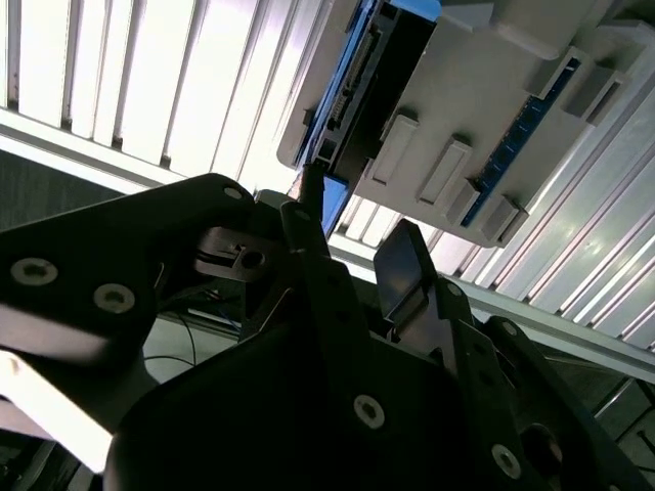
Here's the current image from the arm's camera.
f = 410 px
the point at (82, 401) camera range = 6 centimeters
closer: the point at (252, 45) or the point at (150, 241) = the point at (150, 241)
measured distance the point at (252, 45) to the point at (82, 401) = 28 centimeters
the point at (409, 106) z-depth = 29 centimeters
the point at (203, 249) depth from viewpoint = 10 centimeters
